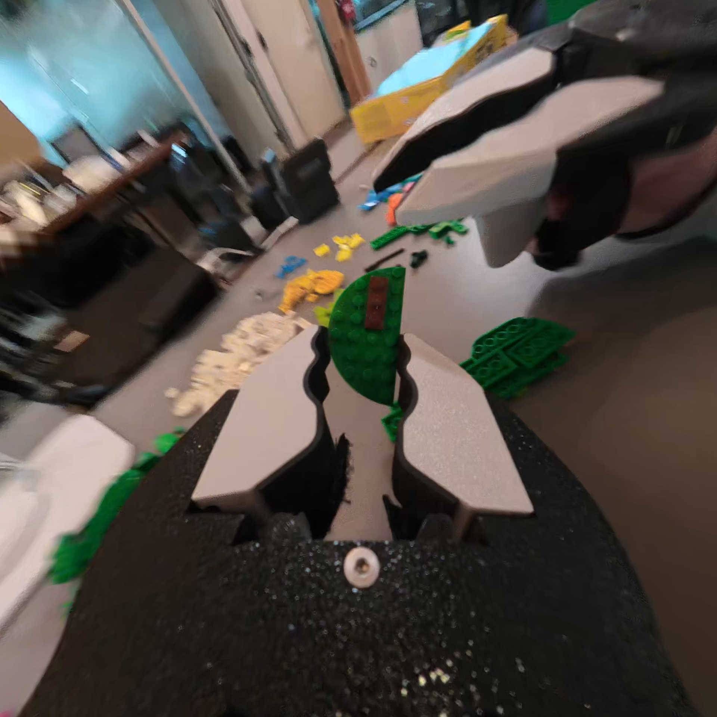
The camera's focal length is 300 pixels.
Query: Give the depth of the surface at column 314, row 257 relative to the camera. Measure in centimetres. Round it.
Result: Somewhere near 38 centimetres.
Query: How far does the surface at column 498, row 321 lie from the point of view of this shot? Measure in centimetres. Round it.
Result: Depth: 21 centimetres.
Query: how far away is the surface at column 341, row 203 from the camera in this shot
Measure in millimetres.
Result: Its depth is about 461 millimetres.
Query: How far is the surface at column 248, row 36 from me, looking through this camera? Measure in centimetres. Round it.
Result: That's 333 centimetres.
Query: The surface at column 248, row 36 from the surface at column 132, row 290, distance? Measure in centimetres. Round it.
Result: Roughly 460 centimetres in a straight line.
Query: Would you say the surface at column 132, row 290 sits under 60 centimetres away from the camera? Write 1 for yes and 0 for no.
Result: 1
